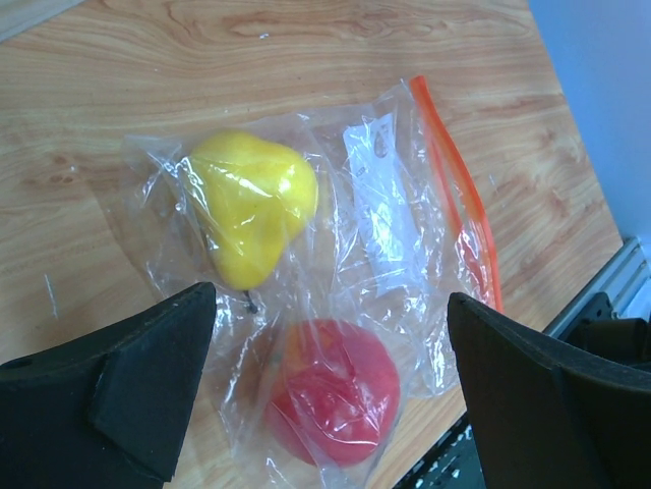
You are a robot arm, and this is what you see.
To get the orange zip strip at (437, 137) more centred, should the arm rotate the camera a bit right?
yes
Which side of the orange zip strip at (437, 137), right or left from the camera's view, is farther from the red fruit at (331, 410) for a hand to reach in?
right
